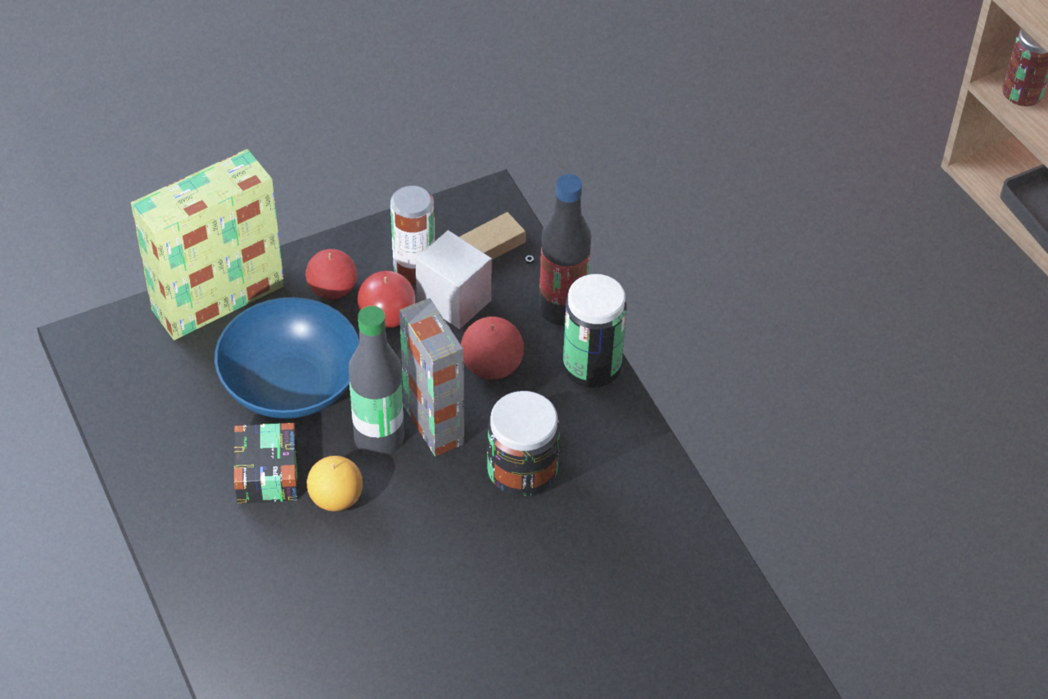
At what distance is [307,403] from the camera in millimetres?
2555

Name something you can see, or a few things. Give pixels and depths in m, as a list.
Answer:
- box (496, 236): 2.701 m
- bowl (286, 357): 2.599 m

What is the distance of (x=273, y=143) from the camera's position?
154.09 inches

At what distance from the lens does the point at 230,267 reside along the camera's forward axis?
101.67 inches

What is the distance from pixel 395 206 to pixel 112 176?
1.414 metres

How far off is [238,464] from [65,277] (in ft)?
4.496

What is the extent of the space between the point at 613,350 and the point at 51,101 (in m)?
1.813

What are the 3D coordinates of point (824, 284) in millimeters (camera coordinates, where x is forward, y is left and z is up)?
(3730, -531, 115)

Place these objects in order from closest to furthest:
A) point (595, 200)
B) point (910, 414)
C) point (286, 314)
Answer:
point (286, 314) < point (910, 414) < point (595, 200)

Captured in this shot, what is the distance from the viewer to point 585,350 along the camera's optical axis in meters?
2.521

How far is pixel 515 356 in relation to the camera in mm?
2549

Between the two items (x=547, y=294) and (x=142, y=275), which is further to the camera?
(x=142, y=275)

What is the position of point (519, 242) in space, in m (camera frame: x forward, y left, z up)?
(2.716, 0.006, 0.138)

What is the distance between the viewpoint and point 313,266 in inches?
103.41

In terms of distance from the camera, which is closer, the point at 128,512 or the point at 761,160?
the point at 128,512

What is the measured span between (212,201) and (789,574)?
1.292 meters

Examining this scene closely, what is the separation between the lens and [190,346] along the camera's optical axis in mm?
2611

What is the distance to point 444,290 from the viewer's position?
2.598 m
